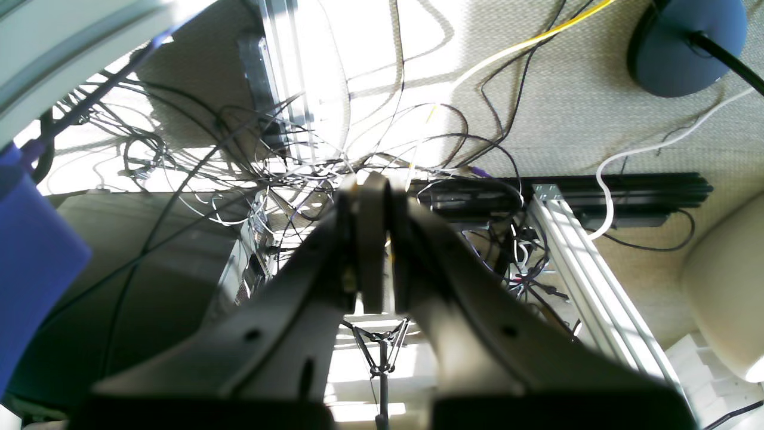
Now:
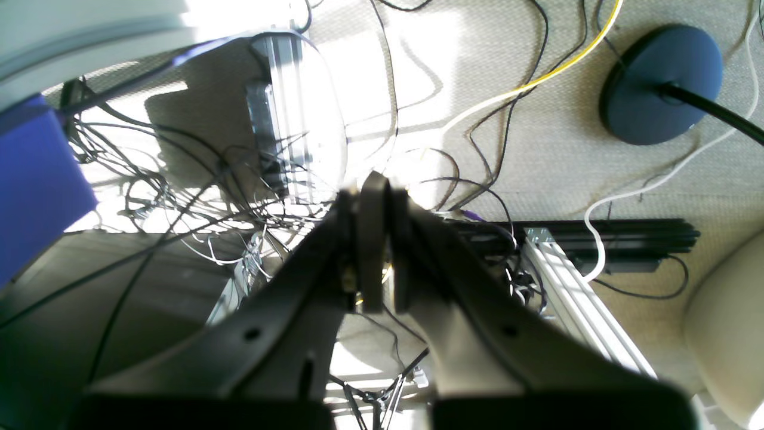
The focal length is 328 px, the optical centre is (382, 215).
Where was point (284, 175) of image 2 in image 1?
[284, 136]
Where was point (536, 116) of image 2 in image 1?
[556, 66]
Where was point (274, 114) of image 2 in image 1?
[270, 72]
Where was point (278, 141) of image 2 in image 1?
[276, 103]
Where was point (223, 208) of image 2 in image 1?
[224, 167]
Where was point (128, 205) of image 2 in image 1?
[127, 165]
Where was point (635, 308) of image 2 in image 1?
[636, 257]
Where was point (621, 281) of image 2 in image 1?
[626, 233]
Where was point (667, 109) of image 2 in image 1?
[696, 60]
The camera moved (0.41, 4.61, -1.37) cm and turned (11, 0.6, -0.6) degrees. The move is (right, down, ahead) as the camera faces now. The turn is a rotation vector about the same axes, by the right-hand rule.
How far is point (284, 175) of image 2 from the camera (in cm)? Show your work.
In image 1: (284, 136)
Lens distortion: small
Without the rotation = (284, 136) rotated by (-11, -0.6, 0.6) degrees = (283, 199)
Parallax in y = 199 - 175 = 24 px
Pixels from centre = 199 - 215 = -16 px
Depth = (focal length * move down - pixels from centre * move ahead) / parallax = (328 * 4.61 - (-16) * (-1.37)) / 24 = (1512.08 - 21.92) / 24 = 1490.16 / 24 = 62.1 cm
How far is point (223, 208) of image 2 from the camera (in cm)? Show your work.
In image 1: (224, 167)
Lens distortion: small
Without the rotation = (224, 167) rotated by (-11, -0.6, 0.6) degrees = (222, 229)
Parallax in y = 229 - 208 = 21 px
Pixels from centre = 229 - 215 = 14 px
Depth = (focal length * move down - pixels from centre * move ahead) / parallax = (328 * 4.61 - 14 * (-1.37)) / 21 = (1512.08 - (-19.18)) / 21 = 1531.26 / 21 = 72.9 cm
